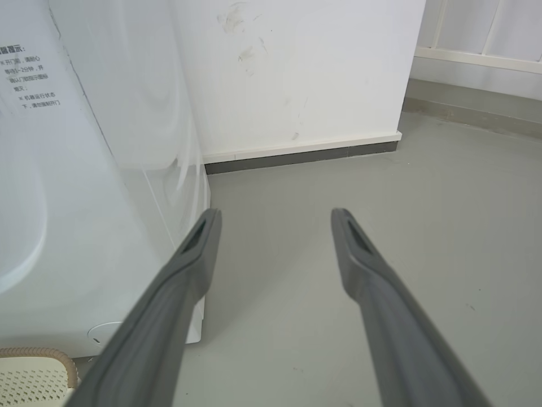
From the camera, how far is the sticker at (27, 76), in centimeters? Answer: 20.3
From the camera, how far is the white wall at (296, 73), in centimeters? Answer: 80.4
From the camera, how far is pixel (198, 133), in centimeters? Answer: 88.9
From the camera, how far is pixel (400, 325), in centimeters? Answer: 6.8
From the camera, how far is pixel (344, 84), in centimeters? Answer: 83.9
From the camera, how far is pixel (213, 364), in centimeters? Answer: 50.9
